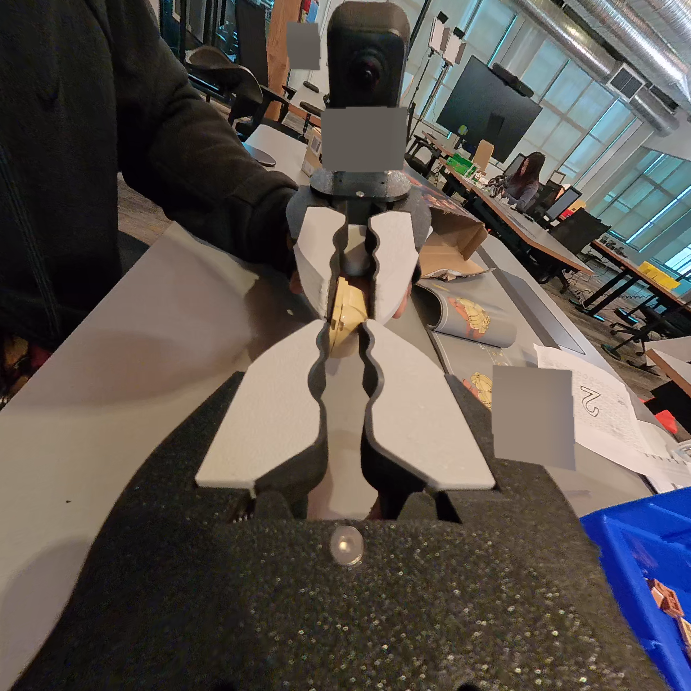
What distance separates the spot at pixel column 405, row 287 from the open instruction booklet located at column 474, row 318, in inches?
9.6
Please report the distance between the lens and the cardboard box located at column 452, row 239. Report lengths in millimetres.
646
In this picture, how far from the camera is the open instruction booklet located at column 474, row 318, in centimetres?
36.3
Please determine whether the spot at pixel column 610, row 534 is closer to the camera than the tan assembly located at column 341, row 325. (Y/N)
N
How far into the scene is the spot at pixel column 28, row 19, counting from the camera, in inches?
5.5
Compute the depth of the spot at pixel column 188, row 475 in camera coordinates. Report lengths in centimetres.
6.4
